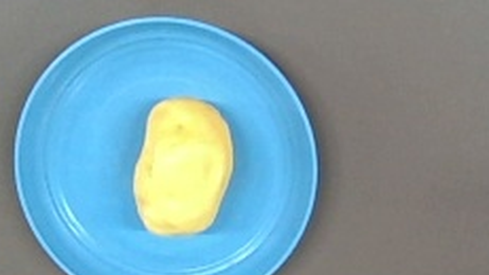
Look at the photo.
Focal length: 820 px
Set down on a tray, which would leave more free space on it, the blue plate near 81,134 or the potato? the potato
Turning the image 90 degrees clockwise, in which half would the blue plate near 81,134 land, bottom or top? top
